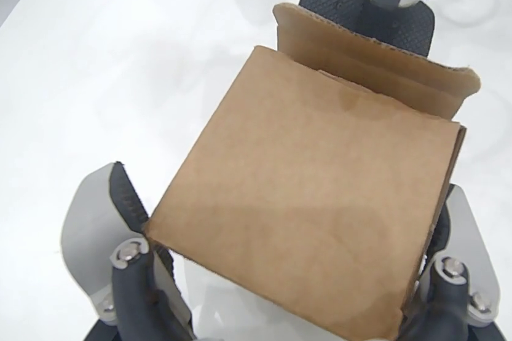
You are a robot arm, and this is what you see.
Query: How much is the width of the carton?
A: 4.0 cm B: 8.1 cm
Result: B
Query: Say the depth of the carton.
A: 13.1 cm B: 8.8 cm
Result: B
